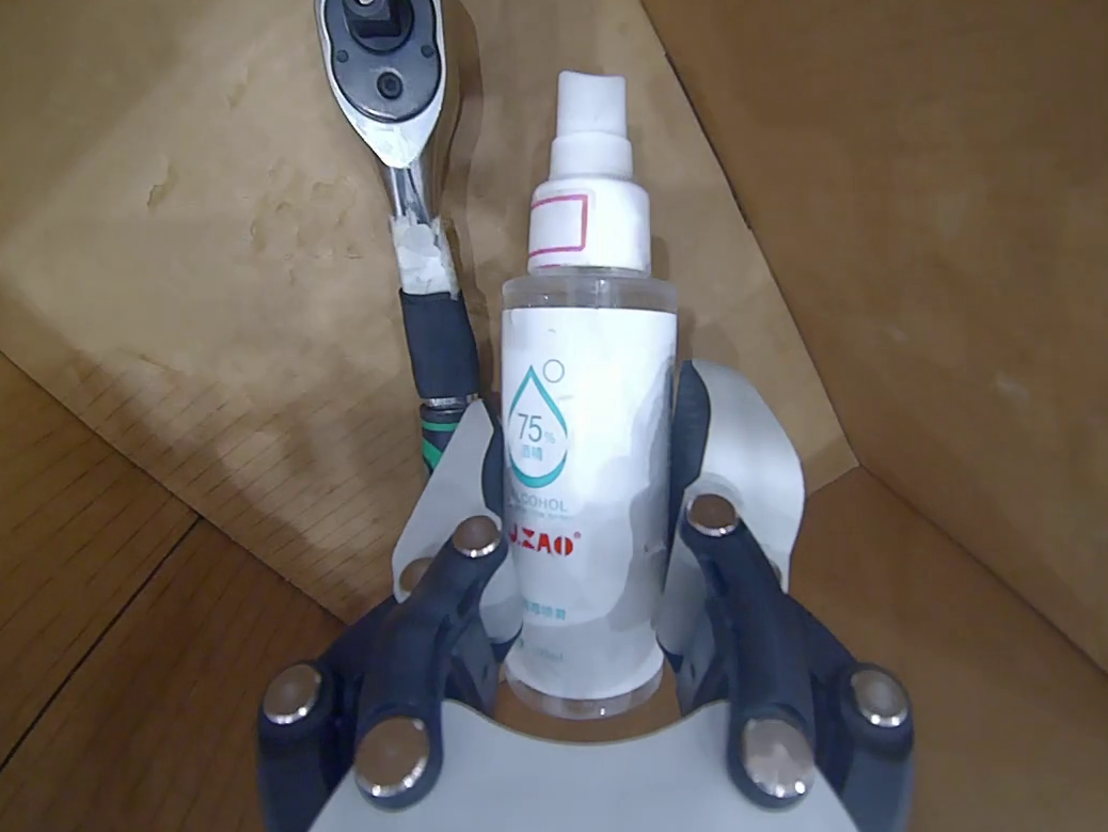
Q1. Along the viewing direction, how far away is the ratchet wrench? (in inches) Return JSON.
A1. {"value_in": 4.7}

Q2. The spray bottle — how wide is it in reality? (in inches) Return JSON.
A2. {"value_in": 1.5}

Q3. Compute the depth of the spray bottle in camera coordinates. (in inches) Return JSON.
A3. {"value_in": 4.3}

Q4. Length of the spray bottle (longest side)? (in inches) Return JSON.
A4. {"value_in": 5.6}

